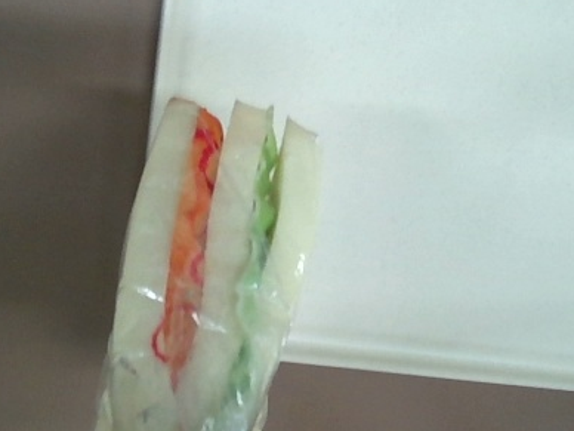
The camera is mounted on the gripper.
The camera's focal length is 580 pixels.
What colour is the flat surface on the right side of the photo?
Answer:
The flat surface on the right is white.
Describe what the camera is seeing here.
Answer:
A sandwich in clear plastic wrap, with white bread and orange and green fillings, is in the middle-left of the view. Behind it is a flat white surface with a raised edge. The area beyond the white surface is a plain greyish brown.
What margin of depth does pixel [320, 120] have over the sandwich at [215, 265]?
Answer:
about 16.3 cm
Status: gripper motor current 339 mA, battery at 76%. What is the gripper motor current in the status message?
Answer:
339 mA
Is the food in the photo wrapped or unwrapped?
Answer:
It is wrapped in clear plastic.
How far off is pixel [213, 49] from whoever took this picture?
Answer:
about 27.7 cm
